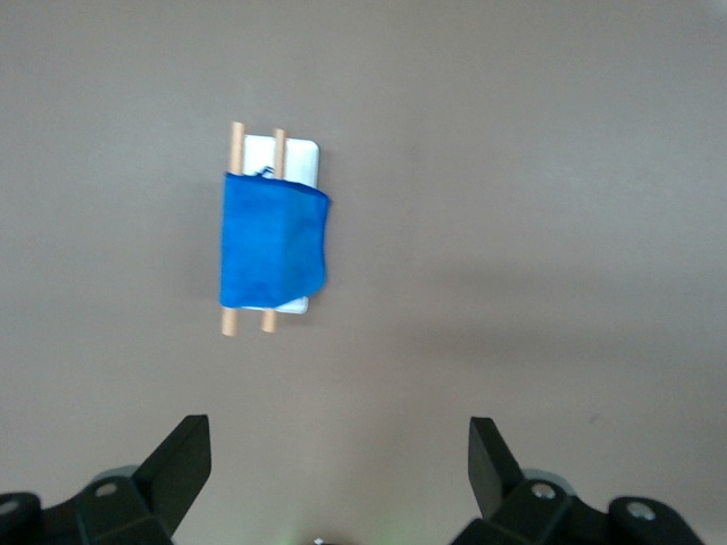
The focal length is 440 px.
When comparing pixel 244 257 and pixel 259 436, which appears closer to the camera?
pixel 244 257

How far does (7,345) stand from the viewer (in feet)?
2.145

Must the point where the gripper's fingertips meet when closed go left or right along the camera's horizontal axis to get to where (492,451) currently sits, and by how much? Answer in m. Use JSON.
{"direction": "right", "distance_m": 0.046}

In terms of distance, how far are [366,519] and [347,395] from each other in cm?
20.9

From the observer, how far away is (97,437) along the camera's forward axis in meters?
0.675

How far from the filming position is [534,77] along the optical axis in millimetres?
589

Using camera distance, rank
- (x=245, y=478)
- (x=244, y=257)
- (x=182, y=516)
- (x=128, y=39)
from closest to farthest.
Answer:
(x=182, y=516)
(x=244, y=257)
(x=128, y=39)
(x=245, y=478)

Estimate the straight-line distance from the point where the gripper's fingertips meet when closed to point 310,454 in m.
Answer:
0.558

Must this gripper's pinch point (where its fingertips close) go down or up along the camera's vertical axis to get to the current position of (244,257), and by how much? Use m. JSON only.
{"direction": "up", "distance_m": 0.085}

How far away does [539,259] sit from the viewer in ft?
2.055

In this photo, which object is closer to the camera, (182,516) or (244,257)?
(182,516)

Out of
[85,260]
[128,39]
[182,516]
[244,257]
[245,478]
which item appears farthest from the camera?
[245,478]

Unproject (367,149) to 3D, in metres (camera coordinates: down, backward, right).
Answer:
(-0.177, -0.606, 0.001)

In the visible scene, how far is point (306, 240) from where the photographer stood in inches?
22.68

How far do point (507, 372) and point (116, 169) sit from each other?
2.079 ft

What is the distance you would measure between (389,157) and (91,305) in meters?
0.485

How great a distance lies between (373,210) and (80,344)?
48.0cm

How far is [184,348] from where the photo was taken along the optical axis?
2.141 ft

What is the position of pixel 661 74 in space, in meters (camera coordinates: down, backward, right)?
(-0.273, -0.587, 0.396)

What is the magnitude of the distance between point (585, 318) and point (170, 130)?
0.647m

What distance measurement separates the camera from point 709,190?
609 millimetres

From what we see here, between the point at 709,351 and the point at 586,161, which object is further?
the point at 709,351

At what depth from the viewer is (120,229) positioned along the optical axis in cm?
62.7

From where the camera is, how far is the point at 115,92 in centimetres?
59.8

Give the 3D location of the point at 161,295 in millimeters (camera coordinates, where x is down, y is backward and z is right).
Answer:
(27, -641, -300)

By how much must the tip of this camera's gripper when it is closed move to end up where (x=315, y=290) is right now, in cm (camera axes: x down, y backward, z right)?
(-4.5, -44.2, -6.1)

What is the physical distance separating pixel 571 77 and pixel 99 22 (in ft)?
2.095
